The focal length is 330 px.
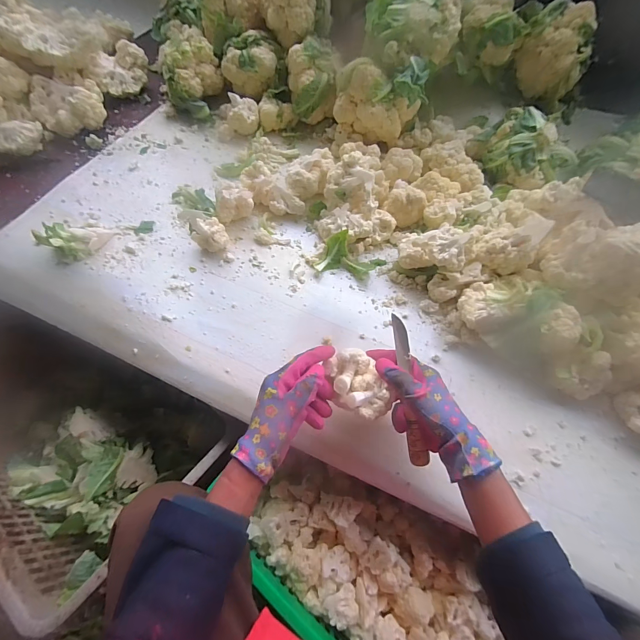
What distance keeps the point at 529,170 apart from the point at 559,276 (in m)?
0.300

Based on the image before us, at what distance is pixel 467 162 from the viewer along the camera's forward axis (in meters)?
0.658

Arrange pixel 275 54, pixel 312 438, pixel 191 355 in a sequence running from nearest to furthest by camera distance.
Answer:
pixel 312 438 → pixel 191 355 → pixel 275 54

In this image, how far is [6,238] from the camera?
0.605 m

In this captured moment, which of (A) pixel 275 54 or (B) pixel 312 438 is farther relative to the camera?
(A) pixel 275 54

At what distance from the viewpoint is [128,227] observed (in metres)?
0.639

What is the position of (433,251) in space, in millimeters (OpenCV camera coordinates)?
(184, -111, 539)

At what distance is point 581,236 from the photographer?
18.72 inches

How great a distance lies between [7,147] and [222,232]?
512 millimetres

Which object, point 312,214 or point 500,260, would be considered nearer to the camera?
point 500,260

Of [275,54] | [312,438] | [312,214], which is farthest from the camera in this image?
[275,54]

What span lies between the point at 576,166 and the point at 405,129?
360 millimetres

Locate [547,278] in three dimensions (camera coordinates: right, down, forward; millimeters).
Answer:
(345, -63, 506)

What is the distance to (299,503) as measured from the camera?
1.678ft

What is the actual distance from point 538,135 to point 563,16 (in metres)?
0.273

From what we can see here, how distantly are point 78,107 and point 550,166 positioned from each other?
38.42 inches

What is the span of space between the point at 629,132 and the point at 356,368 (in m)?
0.723

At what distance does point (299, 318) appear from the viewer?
0.562m

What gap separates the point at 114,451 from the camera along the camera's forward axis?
603mm

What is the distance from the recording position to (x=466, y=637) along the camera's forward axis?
1.474 ft

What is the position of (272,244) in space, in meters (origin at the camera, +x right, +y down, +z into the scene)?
(-0.091, -0.145, 0.635)

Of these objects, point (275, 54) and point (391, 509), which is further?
point (275, 54)

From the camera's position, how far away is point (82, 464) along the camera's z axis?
23.69 inches
